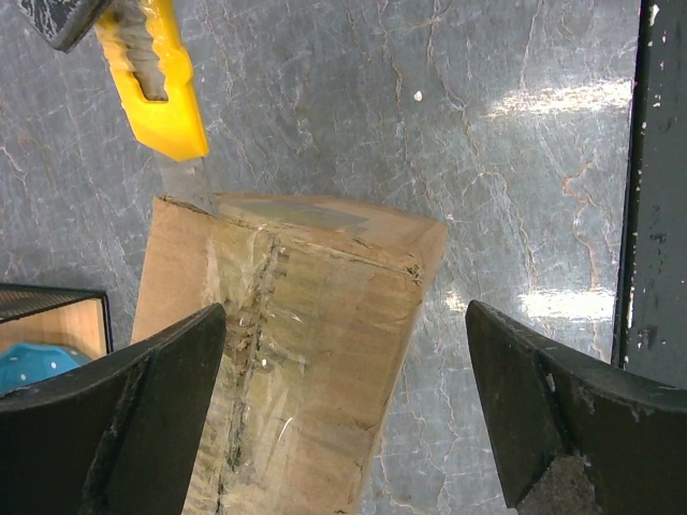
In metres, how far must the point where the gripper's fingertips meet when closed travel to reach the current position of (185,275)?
0.060

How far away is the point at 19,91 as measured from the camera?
0.430 metres

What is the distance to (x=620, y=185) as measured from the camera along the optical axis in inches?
11.92

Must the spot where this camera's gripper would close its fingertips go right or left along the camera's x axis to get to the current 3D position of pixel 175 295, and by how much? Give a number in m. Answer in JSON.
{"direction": "left", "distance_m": 0.064}

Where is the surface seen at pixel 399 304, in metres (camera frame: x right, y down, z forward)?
(0.015, 0.014, 0.129)

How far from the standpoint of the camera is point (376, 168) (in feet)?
1.139

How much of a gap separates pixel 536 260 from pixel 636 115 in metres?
0.122

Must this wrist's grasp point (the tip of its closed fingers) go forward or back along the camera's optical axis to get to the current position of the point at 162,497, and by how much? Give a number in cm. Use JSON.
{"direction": "back", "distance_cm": 4.8}

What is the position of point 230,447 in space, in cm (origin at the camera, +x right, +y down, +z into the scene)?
(-4.5, 7.1, 15.6)

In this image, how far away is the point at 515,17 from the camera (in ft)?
0.995

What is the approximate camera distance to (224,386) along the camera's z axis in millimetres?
155

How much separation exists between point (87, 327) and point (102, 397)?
428 millimetres

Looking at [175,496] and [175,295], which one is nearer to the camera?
[175,496]

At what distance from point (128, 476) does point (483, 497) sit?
0.366 meters

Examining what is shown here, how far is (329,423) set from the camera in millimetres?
144

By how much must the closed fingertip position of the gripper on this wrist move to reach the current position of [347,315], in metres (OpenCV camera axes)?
(0.001, 0.000, -0.014)

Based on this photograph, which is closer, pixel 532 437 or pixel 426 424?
pixel 532 437

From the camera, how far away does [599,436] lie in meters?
0.070

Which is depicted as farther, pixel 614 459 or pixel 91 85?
pixel 91 85

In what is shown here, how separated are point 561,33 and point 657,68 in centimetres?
6.8

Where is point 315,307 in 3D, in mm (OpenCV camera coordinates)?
(-11, 16, 139)

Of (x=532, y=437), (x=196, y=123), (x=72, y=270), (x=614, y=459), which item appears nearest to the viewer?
(x=614, y=459)

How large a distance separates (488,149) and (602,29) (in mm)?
108

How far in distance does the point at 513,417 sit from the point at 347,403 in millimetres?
55

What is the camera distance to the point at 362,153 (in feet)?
1.143

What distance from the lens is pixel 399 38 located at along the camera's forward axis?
32.6 centimetres

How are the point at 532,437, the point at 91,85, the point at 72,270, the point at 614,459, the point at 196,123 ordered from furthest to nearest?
the point at 72,270, the point at 91,85, the point at 196,123, the point at 532,437, the point at 614,459
